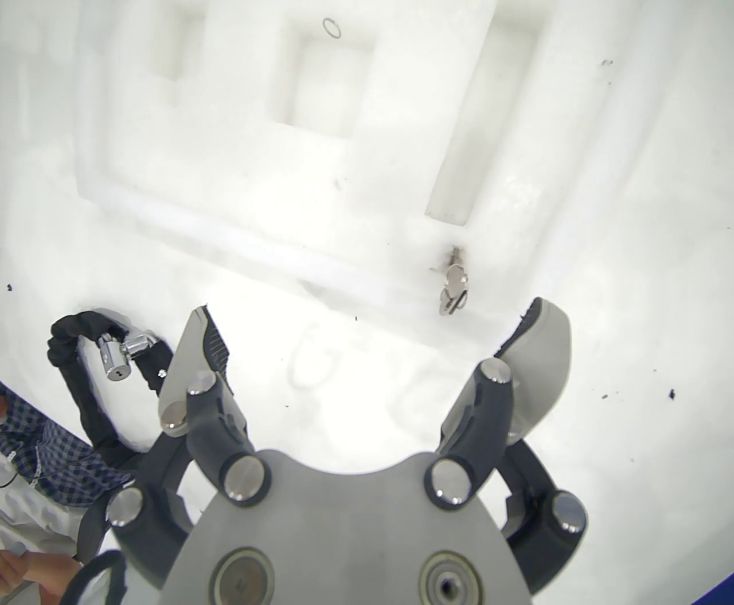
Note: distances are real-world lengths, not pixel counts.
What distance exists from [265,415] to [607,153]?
0.32 m

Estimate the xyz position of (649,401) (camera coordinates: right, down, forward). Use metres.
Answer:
(0.199, 0.076, 0.168)

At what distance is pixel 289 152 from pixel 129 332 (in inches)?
10.00

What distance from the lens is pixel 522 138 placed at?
12.0cm

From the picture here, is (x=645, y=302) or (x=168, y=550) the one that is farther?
(x=645, y=302)

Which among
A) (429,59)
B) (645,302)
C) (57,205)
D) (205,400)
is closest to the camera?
(205,400)

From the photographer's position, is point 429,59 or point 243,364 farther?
point 243,364

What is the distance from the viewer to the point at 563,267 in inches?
6.27

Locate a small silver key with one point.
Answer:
(453,283)

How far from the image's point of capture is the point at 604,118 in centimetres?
13.1

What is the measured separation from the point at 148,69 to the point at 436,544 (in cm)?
25.6

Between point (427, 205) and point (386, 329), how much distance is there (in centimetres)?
9.6

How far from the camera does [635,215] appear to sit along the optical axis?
5.55 inches

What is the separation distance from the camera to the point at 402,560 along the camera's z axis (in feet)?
0.15

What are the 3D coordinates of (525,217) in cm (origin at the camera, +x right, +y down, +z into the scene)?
(8.0, -3.5, 12.7)

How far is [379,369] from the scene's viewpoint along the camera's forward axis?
0.697ft

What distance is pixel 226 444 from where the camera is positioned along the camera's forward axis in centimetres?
6.7

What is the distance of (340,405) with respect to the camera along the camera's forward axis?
23.3 centimetres

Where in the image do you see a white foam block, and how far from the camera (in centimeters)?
(241,189), 16.1 centimeters
